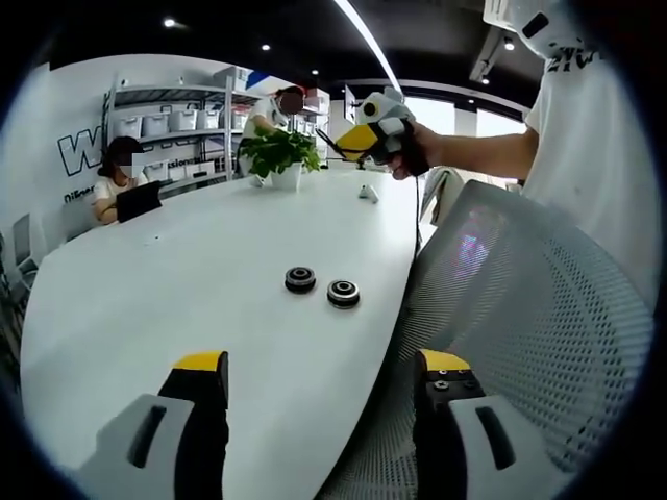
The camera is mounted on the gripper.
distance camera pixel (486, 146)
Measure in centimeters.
26cm

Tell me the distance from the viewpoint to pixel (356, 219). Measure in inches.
24in

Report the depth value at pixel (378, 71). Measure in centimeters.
368cm

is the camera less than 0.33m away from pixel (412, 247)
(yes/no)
no

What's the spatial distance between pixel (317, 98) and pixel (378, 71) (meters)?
1.67m

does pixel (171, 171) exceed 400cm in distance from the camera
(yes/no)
no

